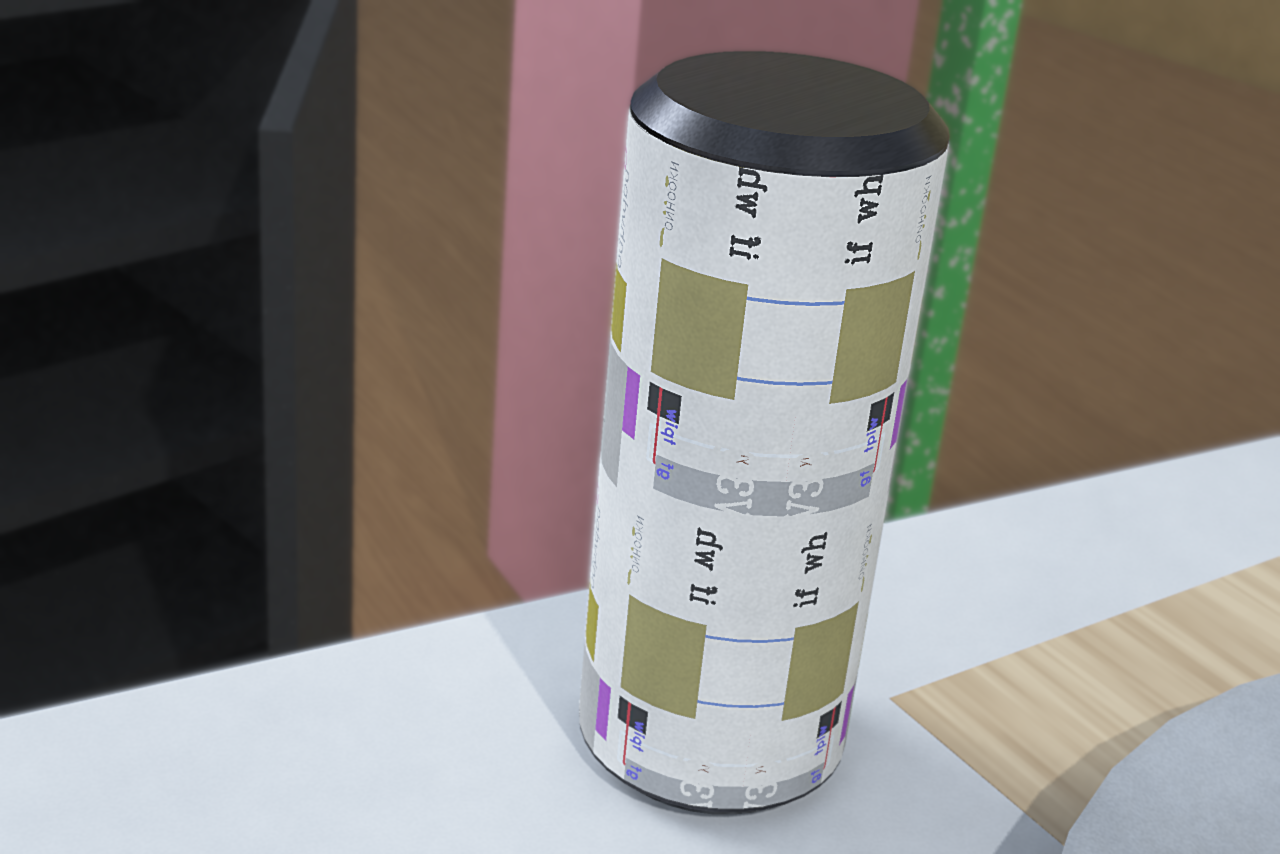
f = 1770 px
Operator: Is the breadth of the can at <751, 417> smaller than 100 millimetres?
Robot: Yes
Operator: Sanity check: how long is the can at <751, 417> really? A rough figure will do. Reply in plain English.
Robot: The object referred to as the can at <751, 417> is roughly 139 millimetres long.
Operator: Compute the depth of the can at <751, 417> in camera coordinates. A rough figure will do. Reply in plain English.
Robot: By my estimate, the can at <751, 417> is 290 millimetres from the camera.
